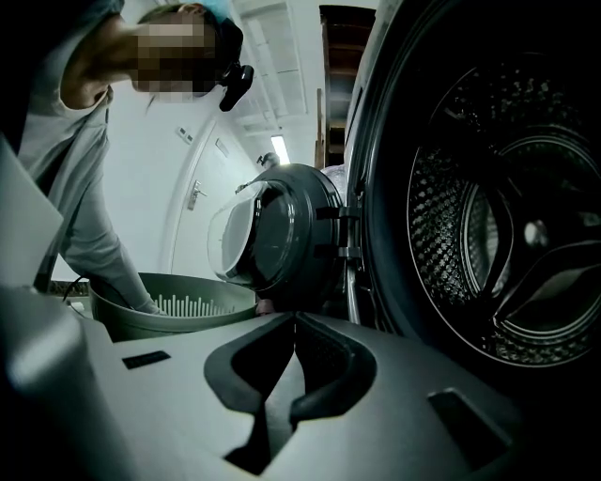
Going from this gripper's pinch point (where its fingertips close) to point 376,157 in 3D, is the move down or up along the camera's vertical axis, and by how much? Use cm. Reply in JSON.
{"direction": "up", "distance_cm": 19.2}

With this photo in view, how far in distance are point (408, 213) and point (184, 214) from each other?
66.75 inches

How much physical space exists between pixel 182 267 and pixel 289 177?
4.959ft

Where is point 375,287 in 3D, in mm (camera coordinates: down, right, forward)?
(67, 114, 190)

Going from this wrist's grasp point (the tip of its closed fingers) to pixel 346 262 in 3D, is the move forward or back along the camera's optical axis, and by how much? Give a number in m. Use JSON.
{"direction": "forward", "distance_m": 0.157}

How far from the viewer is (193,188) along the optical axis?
1.27 meters

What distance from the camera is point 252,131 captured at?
6.152ft

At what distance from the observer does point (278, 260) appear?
1.001 feet

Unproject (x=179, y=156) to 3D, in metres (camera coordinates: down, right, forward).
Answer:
(-0.833, -1.154, 1.013)

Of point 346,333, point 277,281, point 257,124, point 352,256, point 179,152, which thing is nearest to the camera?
point 346,333

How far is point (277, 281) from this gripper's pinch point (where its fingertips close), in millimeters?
202

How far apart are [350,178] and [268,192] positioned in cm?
19.0

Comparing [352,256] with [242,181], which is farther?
[242,181]

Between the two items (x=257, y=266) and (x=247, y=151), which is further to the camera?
(x=247, y=151)

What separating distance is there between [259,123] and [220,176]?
1.02 m

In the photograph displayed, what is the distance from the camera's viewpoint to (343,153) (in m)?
1.37

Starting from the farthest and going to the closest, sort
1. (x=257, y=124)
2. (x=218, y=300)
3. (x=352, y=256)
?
(x=257, y=124) → (x=218, y=300) → (x=352, y=256)

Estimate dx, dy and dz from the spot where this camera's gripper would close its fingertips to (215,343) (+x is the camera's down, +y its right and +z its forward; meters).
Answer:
(-0.001, -0.036, -0.049)

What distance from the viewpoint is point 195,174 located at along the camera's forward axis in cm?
125.8

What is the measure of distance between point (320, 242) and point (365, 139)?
0.718 ft

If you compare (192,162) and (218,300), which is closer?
(218,300)

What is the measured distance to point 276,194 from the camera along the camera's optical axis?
1.096 feet

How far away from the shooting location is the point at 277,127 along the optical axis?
1.79 m

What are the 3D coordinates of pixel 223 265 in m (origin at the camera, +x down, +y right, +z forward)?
(0.055, -0.175, 0.305)

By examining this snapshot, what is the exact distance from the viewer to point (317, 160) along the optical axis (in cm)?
187.3

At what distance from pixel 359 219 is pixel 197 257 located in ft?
5.68

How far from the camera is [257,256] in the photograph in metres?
0.30
